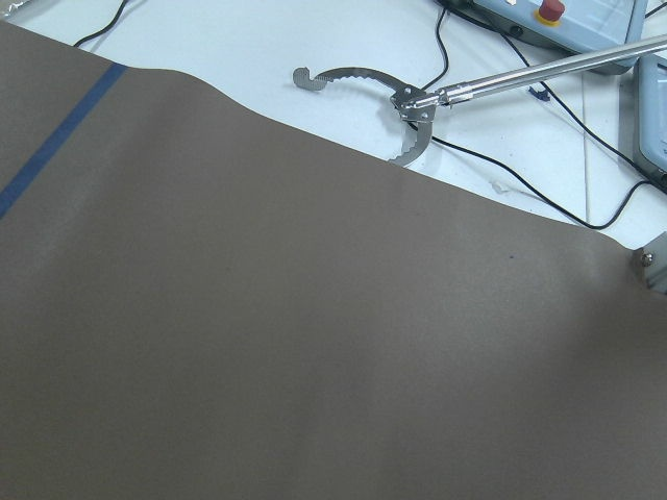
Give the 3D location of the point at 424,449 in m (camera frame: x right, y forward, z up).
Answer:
(0.044, 0.235, -0.095)

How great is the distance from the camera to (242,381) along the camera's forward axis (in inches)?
9.19

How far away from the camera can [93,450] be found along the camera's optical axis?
20.6 centimetres

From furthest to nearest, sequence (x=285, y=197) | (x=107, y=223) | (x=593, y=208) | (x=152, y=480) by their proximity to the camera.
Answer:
(x=593, y=208)
(x=285, y=197)
(x=107, y=223)
(x=152, y=480)

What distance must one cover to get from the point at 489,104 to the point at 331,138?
203mm

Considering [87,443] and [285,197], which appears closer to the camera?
[87,443]

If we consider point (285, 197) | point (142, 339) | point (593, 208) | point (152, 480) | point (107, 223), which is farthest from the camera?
point (593, 208)

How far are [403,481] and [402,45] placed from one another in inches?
19.58

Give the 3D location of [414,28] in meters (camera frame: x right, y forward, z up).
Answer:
(0.098, 0.595, 0.276)

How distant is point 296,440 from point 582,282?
20.5 centimetres

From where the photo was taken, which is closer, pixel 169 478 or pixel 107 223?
pixel 169 478

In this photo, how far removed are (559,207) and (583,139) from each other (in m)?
0.123

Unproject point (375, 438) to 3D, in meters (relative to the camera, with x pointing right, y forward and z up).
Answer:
(0.020, 0.233, -0.089)

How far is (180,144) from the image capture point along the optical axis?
0.970 feet

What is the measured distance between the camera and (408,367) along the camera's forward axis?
25.5 centimetres

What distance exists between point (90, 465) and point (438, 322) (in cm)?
18.2

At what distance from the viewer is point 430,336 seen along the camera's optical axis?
26.7 centimetres

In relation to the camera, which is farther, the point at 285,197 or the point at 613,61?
the point at 613,61

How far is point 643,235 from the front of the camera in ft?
1.625

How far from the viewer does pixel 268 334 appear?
0.814 feet

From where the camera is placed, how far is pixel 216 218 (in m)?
0.276

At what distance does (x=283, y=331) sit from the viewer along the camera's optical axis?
0.250 meters
